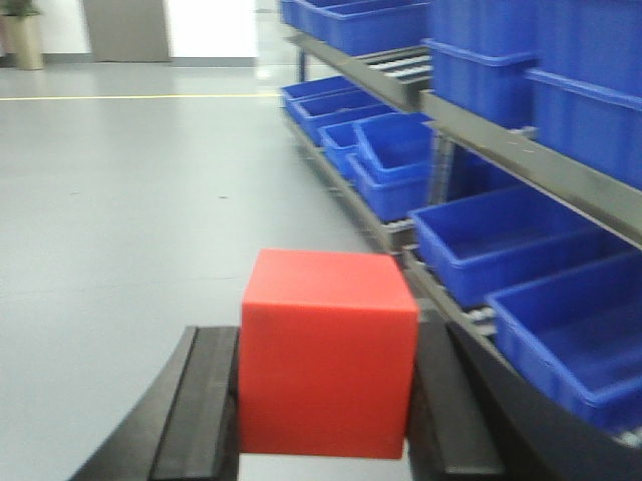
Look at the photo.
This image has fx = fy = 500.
What's the distance to the bright red block at pixel (327, 351) from the camera position? (in metres)
=> That's 0.11 m.
Tell me the distance from the camera to the point at (66, 204). (in metres)
=> 2.41 m.
The point at (215, 213) — depth? (in metres)
=> Depth: 2.36 m.
Checking: how far is the point at (473, 254) from my camera right now? (in metres)
=> The point at (473, 254) sits about 1.59 m away.
